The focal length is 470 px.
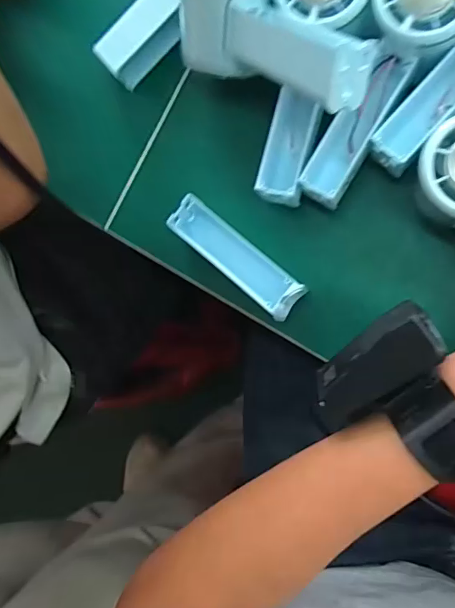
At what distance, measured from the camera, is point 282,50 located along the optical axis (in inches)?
9.99

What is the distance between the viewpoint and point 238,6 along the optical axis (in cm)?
28.1

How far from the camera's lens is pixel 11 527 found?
2.806 feet

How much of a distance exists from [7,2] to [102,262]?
0.24 m

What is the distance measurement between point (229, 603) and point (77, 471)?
924mm

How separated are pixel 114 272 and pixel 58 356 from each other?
0.355 ft

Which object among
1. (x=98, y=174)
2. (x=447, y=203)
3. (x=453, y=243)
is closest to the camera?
(x=447, y=203)

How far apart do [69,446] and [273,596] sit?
2.876ft

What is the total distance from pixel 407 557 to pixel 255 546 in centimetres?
21.2

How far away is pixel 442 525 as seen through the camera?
1.228 feet

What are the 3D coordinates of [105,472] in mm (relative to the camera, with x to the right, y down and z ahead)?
(-289, 407, 1167)

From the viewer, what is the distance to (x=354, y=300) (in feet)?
1.07

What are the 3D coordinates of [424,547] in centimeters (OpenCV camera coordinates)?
(16.6, 20.5, 37.9)

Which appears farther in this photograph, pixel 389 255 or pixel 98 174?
pixel 98 174

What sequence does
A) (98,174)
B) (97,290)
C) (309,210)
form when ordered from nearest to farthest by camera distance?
1. (309,210)
2. (98,174)
3. (97,290)

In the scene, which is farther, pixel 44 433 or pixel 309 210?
pixel 44 433

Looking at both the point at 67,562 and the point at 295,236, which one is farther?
the point at 67,562

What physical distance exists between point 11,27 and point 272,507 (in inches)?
16.66

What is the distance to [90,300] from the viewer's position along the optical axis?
21.11 inches

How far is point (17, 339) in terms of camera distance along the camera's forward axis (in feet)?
1.52

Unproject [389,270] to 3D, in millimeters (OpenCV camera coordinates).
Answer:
(113, -22, 318)

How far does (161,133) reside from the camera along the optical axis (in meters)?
0.36

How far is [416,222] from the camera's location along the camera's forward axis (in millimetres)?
311
